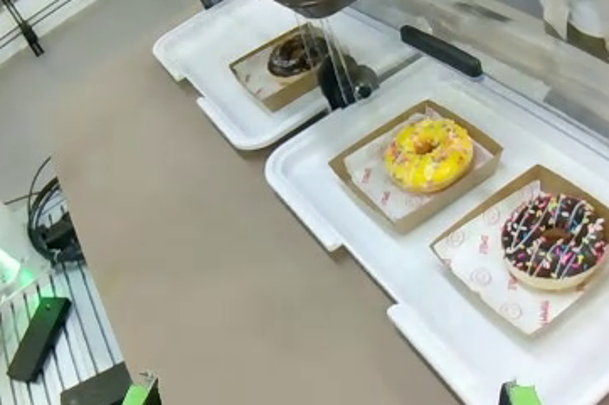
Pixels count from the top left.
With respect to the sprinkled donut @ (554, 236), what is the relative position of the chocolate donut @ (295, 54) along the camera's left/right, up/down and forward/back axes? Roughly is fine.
226 millimetres to the left; 254 millimetres up; 347 millimetres forward
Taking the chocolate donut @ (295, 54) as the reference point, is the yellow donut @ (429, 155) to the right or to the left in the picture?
right
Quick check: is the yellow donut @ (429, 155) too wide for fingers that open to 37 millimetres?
yes
